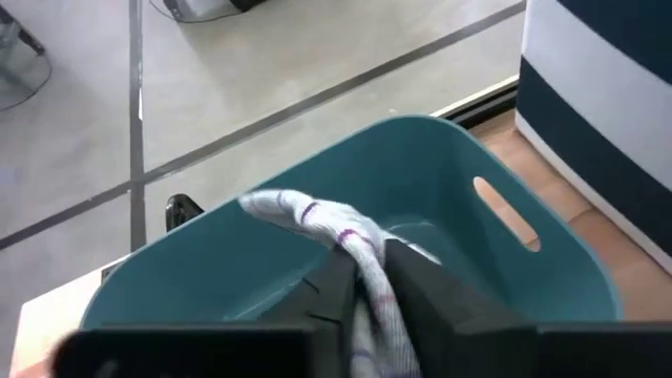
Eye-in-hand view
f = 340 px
[request] If the hand keeps moving straight where it points, how far until the fingertips are level with the tall navy bin at (599, 96)? Report lengths in millimeters. Return JSON.
[reply] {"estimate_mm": 143}
[request] What is the remaining forward travel for the fingers to reach the teal bin at (452, 179)? Report lengths in millimeters. Return JSON.
[reply] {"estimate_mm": 158}
[request] I need to point straight at the tall navy bin at (599, 96). How much left/right, how much up/down? Report lengths in millimeters. Return JSON. Count left and down as positive.
[reply] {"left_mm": -167, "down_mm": -39}
[request] what sideways move puts the gripper in line with the teal bin at (452, 179)? Report lengths in millimeters. Return JSON. Count left as positive.
[reply] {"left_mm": -78}
